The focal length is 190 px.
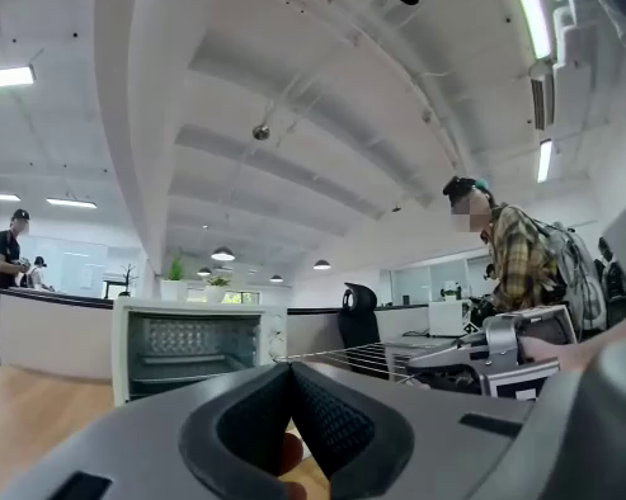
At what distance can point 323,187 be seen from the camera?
4416 mm

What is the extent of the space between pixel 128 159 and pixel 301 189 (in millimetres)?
3661

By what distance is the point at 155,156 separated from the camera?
5.943 ft

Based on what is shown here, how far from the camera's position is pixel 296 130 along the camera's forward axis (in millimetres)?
2887

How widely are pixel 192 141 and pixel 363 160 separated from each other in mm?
3021

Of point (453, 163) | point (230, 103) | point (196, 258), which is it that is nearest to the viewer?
point (230, 103)

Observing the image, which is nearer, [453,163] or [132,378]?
[132,378]

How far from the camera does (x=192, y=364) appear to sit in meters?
0.463

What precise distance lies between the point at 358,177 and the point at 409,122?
164.5 centimetres

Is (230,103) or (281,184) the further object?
(281,184)

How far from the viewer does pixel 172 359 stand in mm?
439

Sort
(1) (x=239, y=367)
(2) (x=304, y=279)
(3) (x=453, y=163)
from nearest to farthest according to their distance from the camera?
(1) (x=239, y=367) < (3) (x=453, y=163) < (2) (x=304, y=279)

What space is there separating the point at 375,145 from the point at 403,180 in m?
1.329

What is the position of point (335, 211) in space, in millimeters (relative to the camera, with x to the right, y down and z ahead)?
(656, -1108, 5489)

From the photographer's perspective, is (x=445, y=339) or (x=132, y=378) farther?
(x=445, y=339)

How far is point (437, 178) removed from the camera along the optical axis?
3.946 m

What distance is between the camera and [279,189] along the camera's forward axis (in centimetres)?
439.7

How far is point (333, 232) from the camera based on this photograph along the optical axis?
611.9 cm

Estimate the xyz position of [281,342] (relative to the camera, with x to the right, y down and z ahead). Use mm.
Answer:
(-82, 246, 471)

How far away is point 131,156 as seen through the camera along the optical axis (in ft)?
3.543

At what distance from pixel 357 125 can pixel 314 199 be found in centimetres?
233.7

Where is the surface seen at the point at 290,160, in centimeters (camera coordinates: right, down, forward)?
(-41.5, -176.0, 360.2)

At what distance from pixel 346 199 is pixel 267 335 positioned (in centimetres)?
477.4
